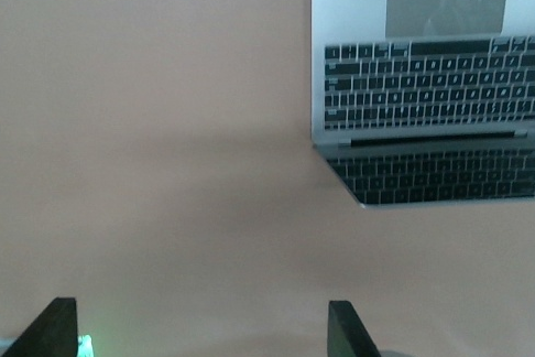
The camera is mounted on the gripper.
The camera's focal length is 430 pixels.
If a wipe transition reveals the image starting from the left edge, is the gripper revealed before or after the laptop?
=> before
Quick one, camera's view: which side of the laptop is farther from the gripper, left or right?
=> right
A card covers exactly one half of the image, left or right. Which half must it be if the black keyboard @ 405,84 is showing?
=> left
